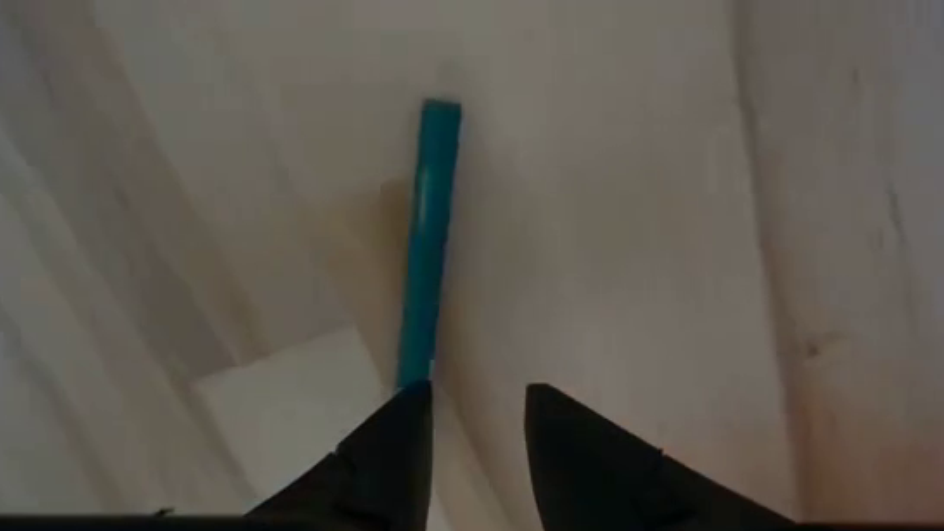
Along the gripper's forward direction, how far do the fingertips have left to the slim teal-dark pen located at (431, 243)?
Estimated 0.020 m.
